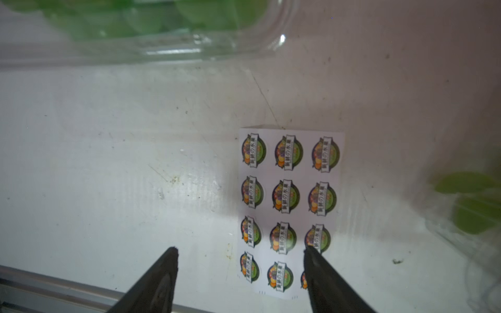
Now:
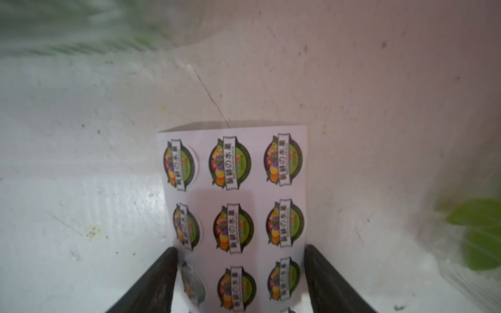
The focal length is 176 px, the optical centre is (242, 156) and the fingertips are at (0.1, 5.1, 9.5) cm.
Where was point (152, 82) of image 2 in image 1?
[223, 81]
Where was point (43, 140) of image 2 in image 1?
[152, 116]
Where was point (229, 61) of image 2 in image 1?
[275, 68]
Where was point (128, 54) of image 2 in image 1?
[210, 62]
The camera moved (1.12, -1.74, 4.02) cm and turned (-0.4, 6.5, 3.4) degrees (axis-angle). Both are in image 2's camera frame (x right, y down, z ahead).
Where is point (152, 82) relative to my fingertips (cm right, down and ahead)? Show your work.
In image 1: (223, 81)
Lens distortion: small
Corrected for the turn = (223, 81) rotated by (0.4, -6.5, -3.4) degrees = (198, 80)
Disparity in x = 198 - 152 = 46 px
Pixels from centre = 198 - 242 = -44 px
Depth = (focal length · move right - pixels from centre · move ahead) / disparity = (176 · 1.12 - (-44) · 4.02) / 46 = (197.12 - (-176.88)) / 46 = 374 / 46 = 8.1 cm
Right of the camera ≈ -4.2 cm
Down from the camera ≈ -3.2 cm
From the fingertips = (right, down, depth) - fingertips = (-4.2, -3.2, 8.1) - (0.1, 5.1, 9.5) = (-4.3, -8.3, -1.4) cm
If I closed now, would that point be between the fingertips? no
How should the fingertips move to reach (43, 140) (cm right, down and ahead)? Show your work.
In image 1: (152, 116)
Lens distortion: small
Corrected for the turn = (152, 116) rotated by (0.4, -6.5, -3.4) degrees = (122, 118)
Disparity in x = 122 - 43 = 79 px
Pixels from centre = 122 - 242 = -120 px
Depth = (focal length · move right - pixels from centre · move ahead) / disparity = (176 · 1.12 - (-120) · 4.02) / 79 = (197.12 - (-482.4)) / 79 = 679.52 / 79 = 8.6 cm
Right of the camera = (x - centre x) · depth / focal length = (43 - 242) · 8.6 / 176 = -9.7 cm
Down from the camera = (y - centre y) · depth / focal length = (140 - 156) · 8.6 / 176 = -0.8 cm
From the fingertips = (right, down, depth) - fingertips = (-9.7, -0.8, 8.6) - (0.1, 5.1, 9.5) = (-9.8, -5.9, -0.9) cm
If I closed now, would that point be between the fingertips? no
